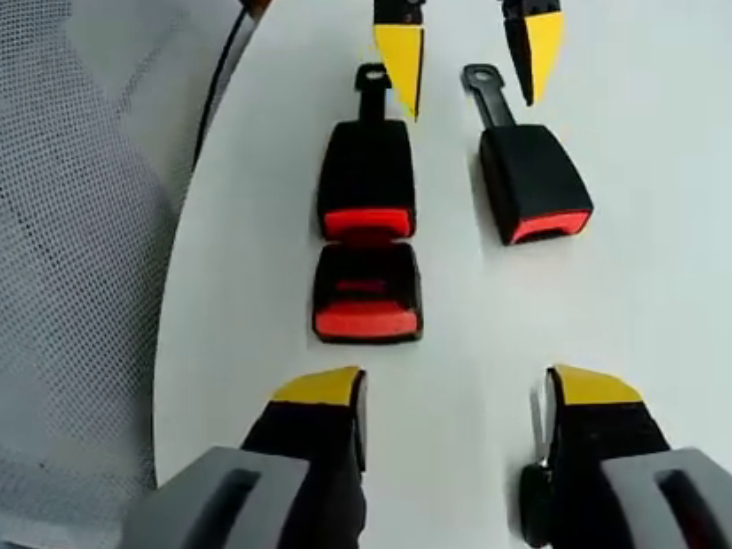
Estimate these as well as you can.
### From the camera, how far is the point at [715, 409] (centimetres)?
14.1 cm.

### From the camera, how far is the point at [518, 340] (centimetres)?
17.7 cm.

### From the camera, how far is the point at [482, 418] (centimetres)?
16.5 cm.

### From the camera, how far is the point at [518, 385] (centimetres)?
16.9 cm.

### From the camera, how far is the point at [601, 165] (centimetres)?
21.1 cm.

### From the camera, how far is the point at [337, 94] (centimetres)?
25.4 cm.

